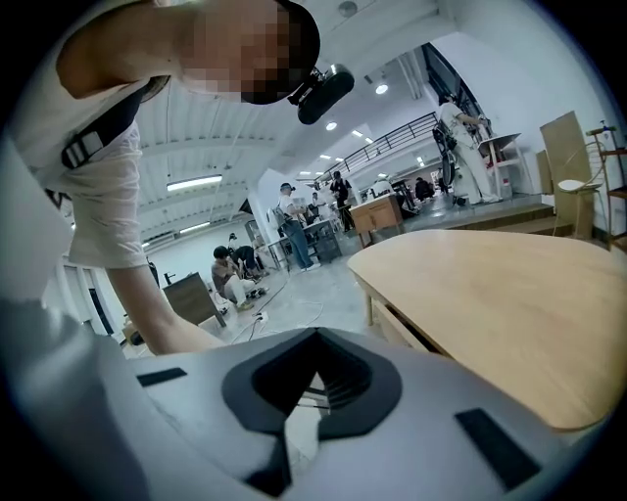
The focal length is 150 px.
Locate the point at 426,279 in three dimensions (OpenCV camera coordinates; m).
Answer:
(0.283, 0.070, 0.327)

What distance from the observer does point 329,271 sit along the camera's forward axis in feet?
7.355

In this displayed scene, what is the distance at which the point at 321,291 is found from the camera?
167.1 centimetres

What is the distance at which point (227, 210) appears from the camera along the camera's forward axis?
4.662 m

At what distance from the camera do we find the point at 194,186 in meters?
2.895

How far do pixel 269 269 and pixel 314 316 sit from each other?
10.735ft

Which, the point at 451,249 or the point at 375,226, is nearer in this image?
the point at 451,249

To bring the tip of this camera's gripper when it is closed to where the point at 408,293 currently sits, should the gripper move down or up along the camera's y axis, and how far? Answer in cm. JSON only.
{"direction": "down", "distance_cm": 4.4}

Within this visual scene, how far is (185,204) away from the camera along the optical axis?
3.381 meters

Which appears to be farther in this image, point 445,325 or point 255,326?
point 255,326

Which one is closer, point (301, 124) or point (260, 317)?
point (260, 317)

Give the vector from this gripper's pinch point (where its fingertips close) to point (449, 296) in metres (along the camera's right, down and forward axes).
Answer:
(0.274, 0.038, 0.126)

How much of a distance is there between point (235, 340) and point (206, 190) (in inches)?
153.53

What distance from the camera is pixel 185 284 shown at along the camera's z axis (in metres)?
1.341

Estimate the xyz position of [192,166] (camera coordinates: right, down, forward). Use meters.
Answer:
(-2.527, -1.743, 2.256)

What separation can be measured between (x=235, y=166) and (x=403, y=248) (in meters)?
3.963

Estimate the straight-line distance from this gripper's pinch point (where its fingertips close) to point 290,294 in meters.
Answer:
1.944

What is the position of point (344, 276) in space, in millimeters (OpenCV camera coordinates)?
(352, 308, 1835)

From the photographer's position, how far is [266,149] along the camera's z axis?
2.744 m

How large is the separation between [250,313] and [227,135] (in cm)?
298.5

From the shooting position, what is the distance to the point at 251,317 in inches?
62.97

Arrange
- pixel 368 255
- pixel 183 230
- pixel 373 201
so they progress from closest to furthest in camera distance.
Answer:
1. pixel 368 255
2. pixel 373 201
3. pixel 183 230

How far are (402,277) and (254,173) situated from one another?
429.9 cm

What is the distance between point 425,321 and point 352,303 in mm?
1035

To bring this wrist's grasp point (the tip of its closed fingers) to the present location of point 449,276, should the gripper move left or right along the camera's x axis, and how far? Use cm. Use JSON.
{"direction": "right", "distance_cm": 33.2}

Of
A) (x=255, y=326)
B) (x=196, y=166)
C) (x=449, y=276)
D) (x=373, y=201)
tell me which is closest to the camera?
(x=449, y=276)

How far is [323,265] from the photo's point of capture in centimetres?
272.2
